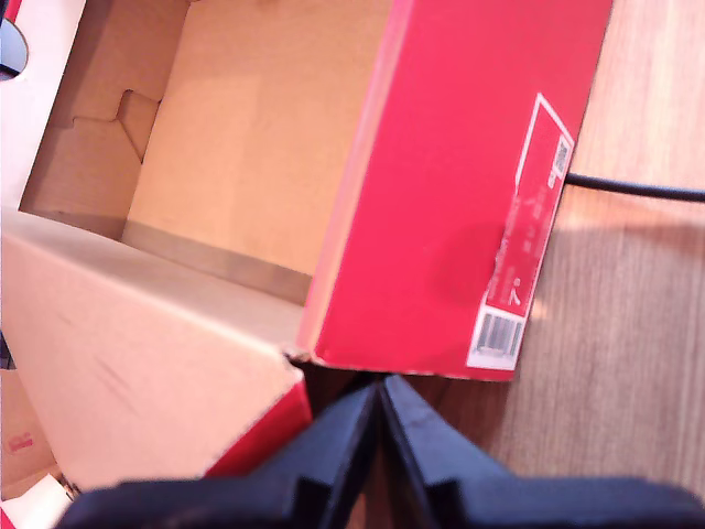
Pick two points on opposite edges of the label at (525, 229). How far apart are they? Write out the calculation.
True size ≈ 8.8 cm
Opposite edges: (489, 368), (556, 115)
Size in pixels = √((556 - 489)² + (368 - 115)²) = 262 px
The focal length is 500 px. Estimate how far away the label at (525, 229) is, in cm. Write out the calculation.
Distance = focal length · true size / size in pixels = 500 · 8.8 / 262 = 16.8 cm
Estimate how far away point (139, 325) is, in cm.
15.2
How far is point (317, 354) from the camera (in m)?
0.10
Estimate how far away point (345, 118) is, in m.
0.27
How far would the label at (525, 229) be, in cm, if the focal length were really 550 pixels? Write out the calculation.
Distance = focal length · true size / size in pixels = 550 · 8.8 / 262 = 18.5 cm
